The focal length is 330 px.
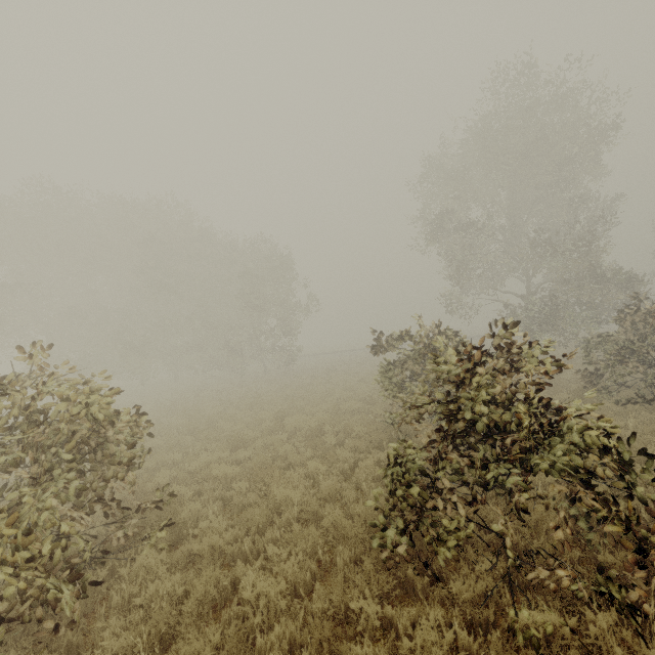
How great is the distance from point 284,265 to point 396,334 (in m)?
18.1

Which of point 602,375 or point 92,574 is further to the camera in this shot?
point 602,375

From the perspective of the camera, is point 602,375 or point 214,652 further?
point 602,375

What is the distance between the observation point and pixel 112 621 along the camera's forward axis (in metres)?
4.34

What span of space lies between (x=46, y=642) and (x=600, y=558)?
23.2 ft

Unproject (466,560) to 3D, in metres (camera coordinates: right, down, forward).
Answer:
(2.02, 3.39, 4.76)

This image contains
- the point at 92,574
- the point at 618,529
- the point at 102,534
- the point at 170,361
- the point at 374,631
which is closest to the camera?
the point at 618,529

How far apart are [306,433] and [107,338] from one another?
20.6 meters

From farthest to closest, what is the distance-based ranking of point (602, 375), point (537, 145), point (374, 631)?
point (537, 145)
point (602, 375)
point (374, 631)

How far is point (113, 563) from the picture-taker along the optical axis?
5488 millimetres

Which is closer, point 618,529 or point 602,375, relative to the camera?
point 618,529

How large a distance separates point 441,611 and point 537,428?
8.17 feet

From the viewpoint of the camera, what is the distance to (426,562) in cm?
452

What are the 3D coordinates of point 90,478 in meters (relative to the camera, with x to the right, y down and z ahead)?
(-3.69, 2.35, 5.10)

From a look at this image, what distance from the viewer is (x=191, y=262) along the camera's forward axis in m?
26.4

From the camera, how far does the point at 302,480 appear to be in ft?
24.7

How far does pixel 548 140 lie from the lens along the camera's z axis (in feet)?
60.4

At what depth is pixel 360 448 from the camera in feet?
30.7

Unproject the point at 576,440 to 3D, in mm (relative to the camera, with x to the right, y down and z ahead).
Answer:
(2668, 1211, 3506)

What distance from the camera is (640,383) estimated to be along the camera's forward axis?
38.6 ft

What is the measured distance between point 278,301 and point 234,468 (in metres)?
18.4

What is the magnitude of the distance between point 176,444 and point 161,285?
52.3 ft

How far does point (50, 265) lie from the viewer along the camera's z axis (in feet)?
83.8
